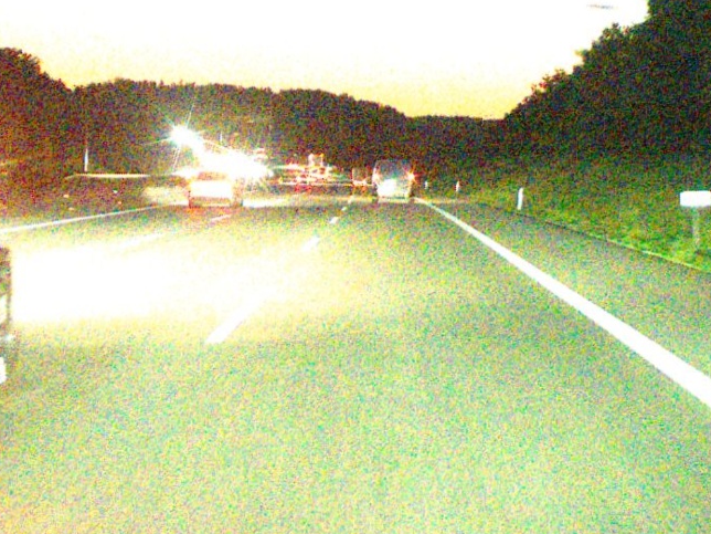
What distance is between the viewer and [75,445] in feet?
32.9

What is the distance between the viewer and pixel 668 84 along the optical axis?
73246 millimetres

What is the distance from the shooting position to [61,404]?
462 inches

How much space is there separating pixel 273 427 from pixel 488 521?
306 centimetres

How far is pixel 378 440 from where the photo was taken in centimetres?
1017

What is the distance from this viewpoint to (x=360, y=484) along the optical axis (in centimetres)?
874

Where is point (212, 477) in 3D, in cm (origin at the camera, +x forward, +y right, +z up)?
(905, -71, -100)

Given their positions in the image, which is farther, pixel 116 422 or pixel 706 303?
pixel 706 303

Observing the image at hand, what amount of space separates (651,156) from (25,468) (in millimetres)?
65716

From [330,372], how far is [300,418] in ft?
8.30

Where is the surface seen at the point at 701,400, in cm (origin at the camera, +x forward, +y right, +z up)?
(1226, 238, -88)

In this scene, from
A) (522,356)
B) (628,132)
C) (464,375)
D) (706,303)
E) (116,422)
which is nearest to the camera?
(116,422)

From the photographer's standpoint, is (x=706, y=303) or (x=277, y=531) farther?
(x=706, y=303)

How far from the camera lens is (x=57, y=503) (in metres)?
8.30

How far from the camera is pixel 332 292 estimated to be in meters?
22.6

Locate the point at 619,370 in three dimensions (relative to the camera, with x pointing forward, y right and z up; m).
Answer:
(14.01, 2.08, -0.78)

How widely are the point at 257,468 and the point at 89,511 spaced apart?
138cm

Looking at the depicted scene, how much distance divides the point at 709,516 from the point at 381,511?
1486 mm

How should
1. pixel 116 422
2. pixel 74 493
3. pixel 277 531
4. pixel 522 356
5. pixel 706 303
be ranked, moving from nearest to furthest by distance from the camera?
1. pixel 277 531
2. pixel 74 493
3. pixel 116 422
4. pixel 522 356
5. pixel 706 303

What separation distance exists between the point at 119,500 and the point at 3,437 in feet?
6.74

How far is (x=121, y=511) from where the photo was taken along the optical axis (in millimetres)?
8052

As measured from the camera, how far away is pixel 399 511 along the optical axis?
8.23 meters

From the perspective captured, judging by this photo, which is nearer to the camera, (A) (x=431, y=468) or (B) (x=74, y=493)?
(B) (x=74, y=493)
